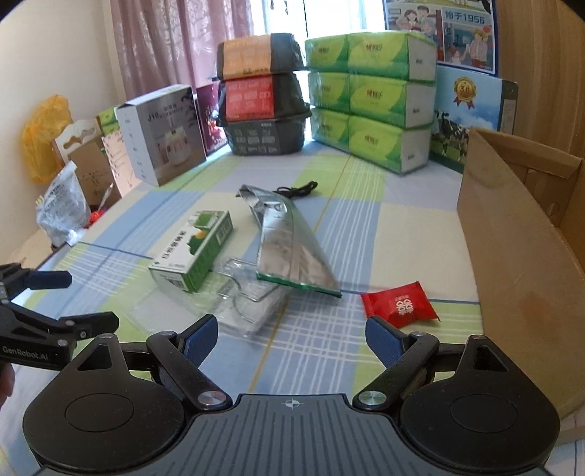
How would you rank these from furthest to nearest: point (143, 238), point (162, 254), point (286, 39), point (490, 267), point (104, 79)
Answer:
1. point (104, 79)
2. point (286, 39)
3. point (143, 238)
4. point (162, 254)
5. point (490, 267)

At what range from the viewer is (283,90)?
1.526 ft

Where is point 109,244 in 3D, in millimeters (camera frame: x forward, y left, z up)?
(373, 296, 14)

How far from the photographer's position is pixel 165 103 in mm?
436

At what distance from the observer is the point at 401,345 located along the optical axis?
0.305 feet

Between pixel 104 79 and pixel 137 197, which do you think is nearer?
pixel 137 197

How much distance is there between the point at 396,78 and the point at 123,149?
1.148 metres

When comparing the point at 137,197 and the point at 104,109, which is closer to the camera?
the point at 137,197

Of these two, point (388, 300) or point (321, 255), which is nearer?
point (388, 300)

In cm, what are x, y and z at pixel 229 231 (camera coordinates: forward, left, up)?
(35.2, 8.1, 2.9)

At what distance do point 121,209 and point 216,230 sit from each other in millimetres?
281

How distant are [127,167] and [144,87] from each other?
859 millimetres

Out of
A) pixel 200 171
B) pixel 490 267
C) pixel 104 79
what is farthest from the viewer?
pixel 104 79

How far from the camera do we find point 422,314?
0.217 meters

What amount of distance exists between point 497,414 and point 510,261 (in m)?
0.178

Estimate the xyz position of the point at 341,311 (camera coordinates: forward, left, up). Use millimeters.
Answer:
(249, -46, -54)

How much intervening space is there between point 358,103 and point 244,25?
1152 mm

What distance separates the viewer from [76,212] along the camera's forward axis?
2.923 feet

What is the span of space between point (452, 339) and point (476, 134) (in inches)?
9.34

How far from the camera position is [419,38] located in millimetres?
293

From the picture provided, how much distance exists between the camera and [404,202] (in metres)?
0.379

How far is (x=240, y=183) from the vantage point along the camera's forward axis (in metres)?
0.474

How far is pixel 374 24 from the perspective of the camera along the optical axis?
112.3 centimetres
